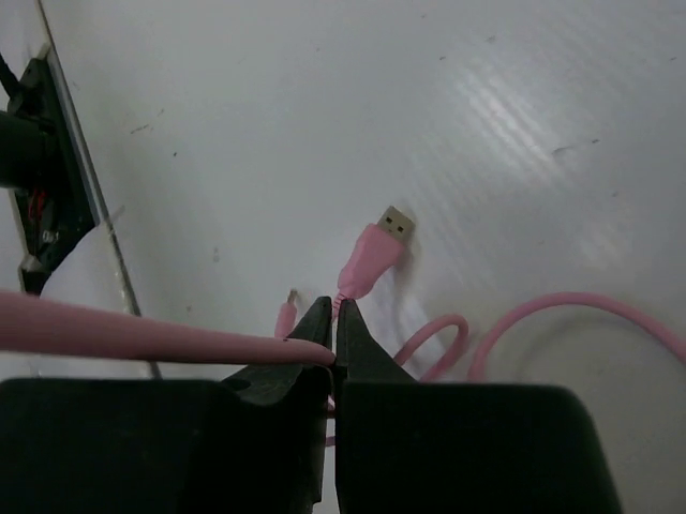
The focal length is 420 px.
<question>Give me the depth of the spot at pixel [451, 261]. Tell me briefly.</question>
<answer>Measured from the camera, the spot at pixel [451, 261] is 17.0 centimeters away.</answer>
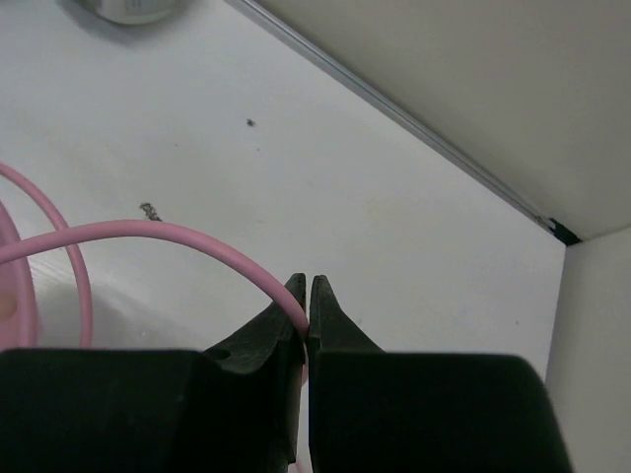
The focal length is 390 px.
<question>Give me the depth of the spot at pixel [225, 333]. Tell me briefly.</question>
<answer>Measured from the camera, the spot at pixel [225, 333] is 39.9 centimeters away.</answer>
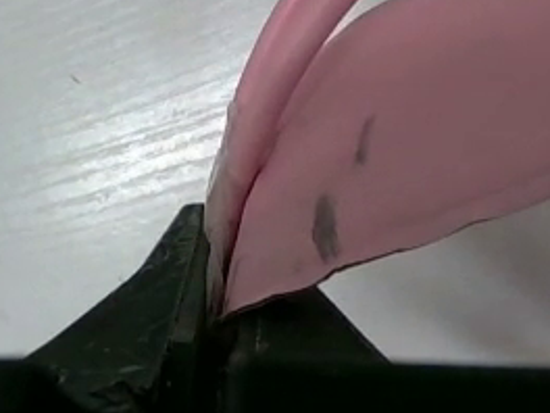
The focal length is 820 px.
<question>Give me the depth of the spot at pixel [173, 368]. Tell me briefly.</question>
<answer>Measured from the camera, the spot at pixel [173, 368] is 7.9 centimeters away.</answer>
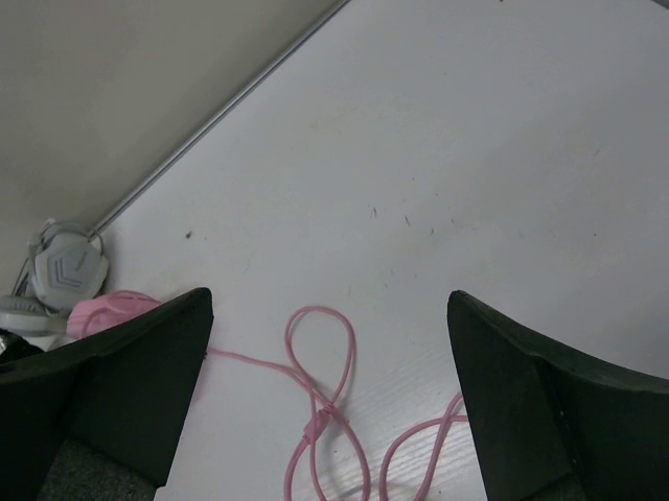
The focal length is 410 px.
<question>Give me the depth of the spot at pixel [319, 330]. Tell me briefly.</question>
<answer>Measured from the camera, the spot at pixel [319, 330] is 39.6 centimeters away.</answer>
